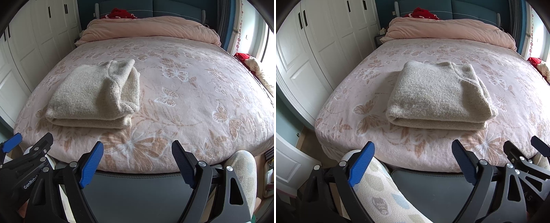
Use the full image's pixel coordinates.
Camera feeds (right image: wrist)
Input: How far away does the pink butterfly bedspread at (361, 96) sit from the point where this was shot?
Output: approximately 32.5 cm
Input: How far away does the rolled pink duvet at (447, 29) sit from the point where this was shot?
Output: approximately 74.5 cm
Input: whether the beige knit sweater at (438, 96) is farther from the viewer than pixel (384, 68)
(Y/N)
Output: N
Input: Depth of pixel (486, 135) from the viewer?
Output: approximately 20.1 cm
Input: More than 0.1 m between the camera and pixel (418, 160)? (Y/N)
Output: Y
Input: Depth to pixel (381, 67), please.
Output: approximately 45.5 cm
